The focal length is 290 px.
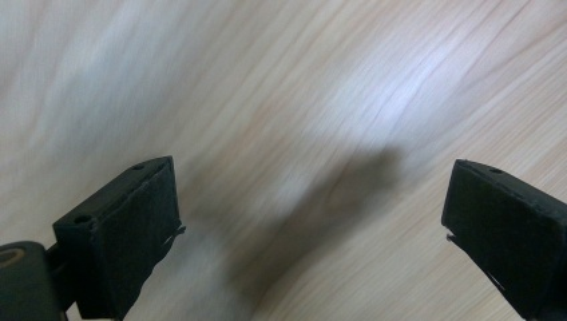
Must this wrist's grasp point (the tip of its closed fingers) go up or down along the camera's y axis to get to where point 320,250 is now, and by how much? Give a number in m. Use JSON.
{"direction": "down", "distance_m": 0.029}

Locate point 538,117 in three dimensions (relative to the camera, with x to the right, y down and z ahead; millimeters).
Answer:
(102, -18, 116)

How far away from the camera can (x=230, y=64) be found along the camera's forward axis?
100mm

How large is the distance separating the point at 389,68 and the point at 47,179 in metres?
0.129

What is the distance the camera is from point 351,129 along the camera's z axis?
10.9cm

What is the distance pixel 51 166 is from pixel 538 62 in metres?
0.184

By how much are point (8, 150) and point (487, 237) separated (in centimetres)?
15.2

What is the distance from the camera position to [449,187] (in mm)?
90

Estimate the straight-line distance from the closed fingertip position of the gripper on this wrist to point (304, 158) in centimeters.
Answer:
0.9

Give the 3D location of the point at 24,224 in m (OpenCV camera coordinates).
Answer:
(-0.094, 0.023, 0.104)

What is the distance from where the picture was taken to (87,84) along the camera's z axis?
0.320ft

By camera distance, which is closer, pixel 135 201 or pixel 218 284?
pixel 135 201

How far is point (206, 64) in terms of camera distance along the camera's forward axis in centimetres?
9.9

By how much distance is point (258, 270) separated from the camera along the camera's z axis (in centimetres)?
11.7

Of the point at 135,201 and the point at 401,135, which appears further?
the point at 401,135

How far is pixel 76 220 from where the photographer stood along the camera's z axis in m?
0.058

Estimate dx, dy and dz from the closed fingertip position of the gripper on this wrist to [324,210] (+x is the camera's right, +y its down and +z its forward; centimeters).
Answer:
(0.6, 1.2, 0.1)

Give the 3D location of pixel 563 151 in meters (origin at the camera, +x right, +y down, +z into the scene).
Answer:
(0.116, -0.004, 0.120)

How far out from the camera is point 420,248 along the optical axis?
12.2 centimetres

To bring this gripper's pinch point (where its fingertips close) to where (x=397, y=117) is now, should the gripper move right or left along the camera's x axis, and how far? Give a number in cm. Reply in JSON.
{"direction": "right", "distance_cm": 3.4}

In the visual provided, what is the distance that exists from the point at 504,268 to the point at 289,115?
0.076 meters

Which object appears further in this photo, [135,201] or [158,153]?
[158,153]

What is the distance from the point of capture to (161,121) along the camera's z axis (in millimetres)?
102

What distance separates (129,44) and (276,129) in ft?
0.186

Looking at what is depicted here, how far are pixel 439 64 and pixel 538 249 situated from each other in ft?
0.233
